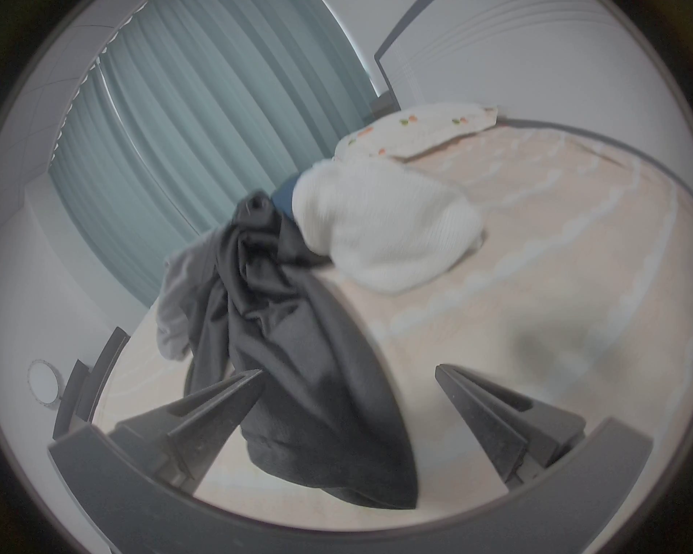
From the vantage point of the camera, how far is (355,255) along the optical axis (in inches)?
5.86

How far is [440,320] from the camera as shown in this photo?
0.349ft

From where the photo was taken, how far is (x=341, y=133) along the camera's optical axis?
1105 mm

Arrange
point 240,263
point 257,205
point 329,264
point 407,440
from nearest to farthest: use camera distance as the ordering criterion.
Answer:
point 407,440, point 240,263, point 329,264, point 257,205

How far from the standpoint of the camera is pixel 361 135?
406mm

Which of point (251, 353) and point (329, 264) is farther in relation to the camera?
point (329, 264)

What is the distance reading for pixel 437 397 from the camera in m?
0.077

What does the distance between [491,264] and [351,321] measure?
109 mm

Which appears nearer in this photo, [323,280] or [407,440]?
[407,440]

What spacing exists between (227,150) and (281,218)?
4.538ft

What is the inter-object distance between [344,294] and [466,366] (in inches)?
4.32

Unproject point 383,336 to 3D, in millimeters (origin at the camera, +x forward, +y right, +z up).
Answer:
(118, 24, -39)

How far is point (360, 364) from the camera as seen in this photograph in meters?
0.099

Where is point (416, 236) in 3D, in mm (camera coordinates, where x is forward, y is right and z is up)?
(124, 48, 28)

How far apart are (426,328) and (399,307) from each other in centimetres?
2.6

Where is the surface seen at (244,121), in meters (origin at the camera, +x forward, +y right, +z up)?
(0.919, -0.667, 1.023)

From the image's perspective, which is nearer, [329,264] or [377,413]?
[377,413]

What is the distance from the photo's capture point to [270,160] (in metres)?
1.111

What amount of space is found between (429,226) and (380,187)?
0.045 meters

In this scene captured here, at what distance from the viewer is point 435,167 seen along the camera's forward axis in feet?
0.937

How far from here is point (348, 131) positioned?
1104mm

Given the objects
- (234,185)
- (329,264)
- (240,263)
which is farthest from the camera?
(234,185)

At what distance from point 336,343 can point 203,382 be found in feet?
0.489
